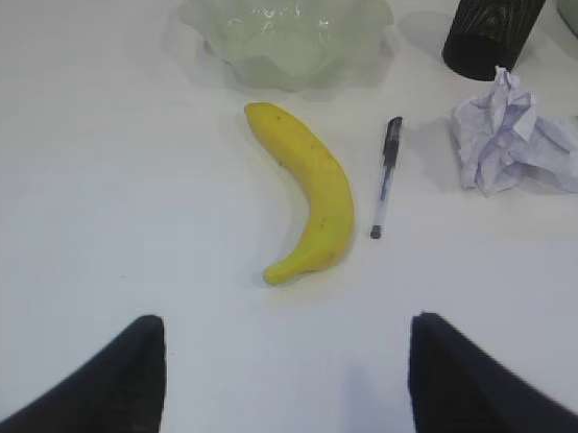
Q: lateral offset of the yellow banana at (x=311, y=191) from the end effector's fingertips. 0.023 m right.
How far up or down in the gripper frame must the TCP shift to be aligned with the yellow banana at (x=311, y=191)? Go 0.059 m down.
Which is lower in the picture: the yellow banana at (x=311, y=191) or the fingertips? In the picture, the fingertips appear lower than the yellow banana at (x=311, y=191).
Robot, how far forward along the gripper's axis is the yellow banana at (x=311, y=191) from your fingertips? 0.297 m along the approach axis.
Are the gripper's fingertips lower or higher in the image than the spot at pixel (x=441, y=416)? In the image, the gripper's fingertips appear higher than the spot at pixel (x=441, y=416).
